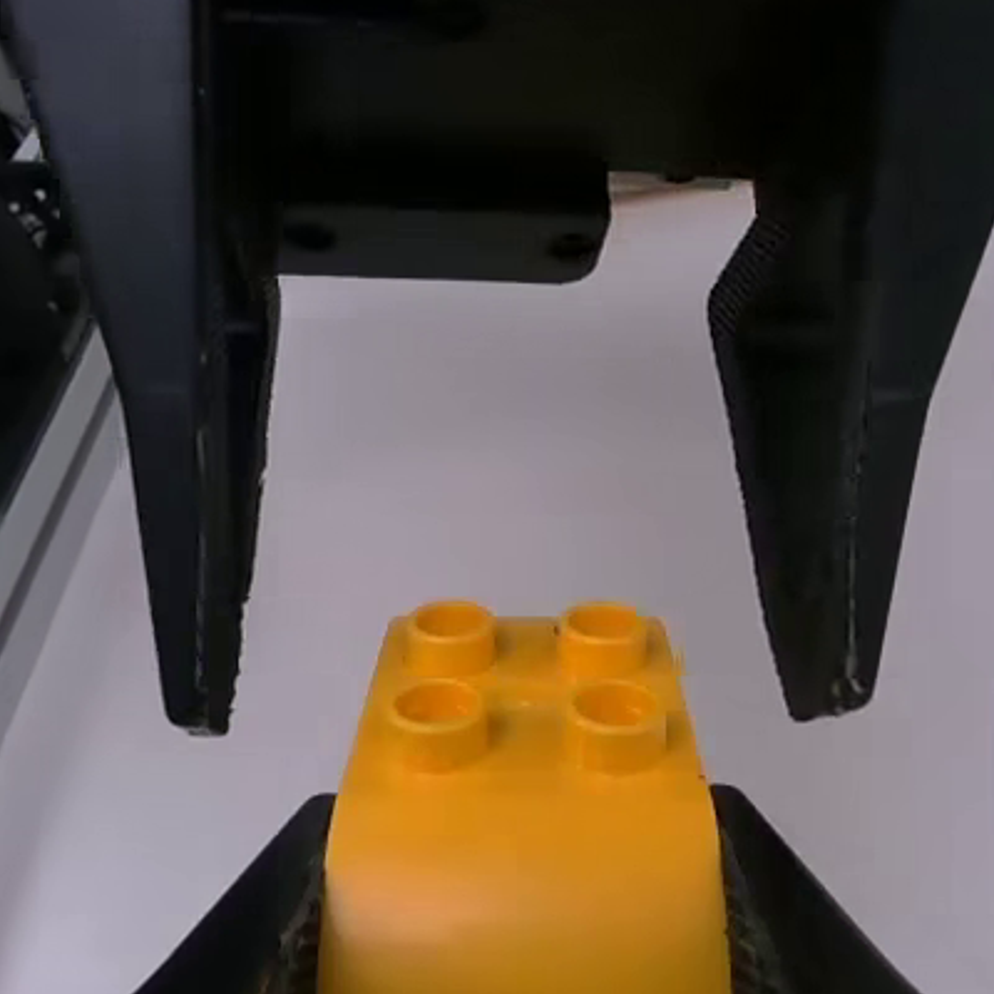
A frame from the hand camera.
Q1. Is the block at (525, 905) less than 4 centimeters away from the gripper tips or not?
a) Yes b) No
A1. a

